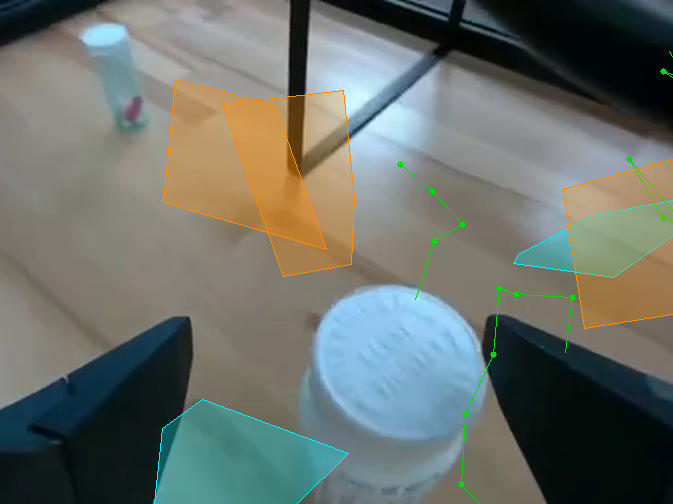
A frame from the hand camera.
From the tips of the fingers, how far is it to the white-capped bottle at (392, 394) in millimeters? Something like 16 mm.
